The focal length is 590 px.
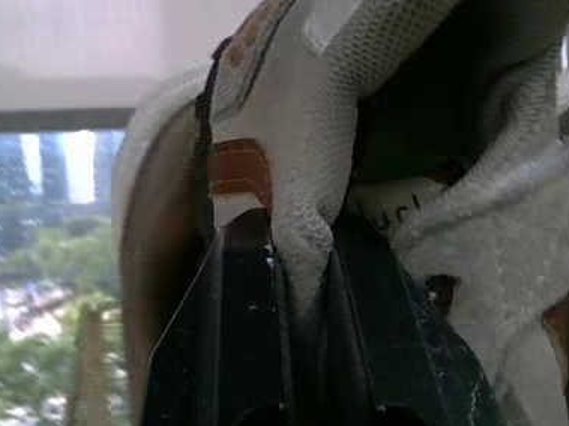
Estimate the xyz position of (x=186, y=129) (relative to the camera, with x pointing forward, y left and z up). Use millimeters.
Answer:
(123, 20, 18)

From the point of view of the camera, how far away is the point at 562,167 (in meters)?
0.087

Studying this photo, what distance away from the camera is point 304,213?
78 mm

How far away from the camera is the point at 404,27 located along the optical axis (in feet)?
0.241

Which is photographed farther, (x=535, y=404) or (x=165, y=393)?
(x=535, y=404)

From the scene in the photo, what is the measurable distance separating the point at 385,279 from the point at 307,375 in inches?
0.63

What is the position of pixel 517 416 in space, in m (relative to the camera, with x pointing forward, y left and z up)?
(0.088, -0.033, -0.029)

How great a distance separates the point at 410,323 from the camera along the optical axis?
7.1 centimetres

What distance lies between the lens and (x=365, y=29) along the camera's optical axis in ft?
0.242

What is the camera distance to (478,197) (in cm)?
8.3

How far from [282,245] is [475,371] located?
2.7 centimetres

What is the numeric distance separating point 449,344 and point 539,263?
2.6 centimetres

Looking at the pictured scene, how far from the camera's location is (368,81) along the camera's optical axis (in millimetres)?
79

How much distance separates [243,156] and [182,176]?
3.2 centimetres

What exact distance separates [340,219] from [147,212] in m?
0.056

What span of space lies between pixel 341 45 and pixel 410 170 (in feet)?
0.090

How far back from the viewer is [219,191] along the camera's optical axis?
96 mm

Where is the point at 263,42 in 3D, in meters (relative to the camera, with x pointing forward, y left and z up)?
(0.094, 0.003, 0.027)

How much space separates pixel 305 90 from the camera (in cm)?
8.0
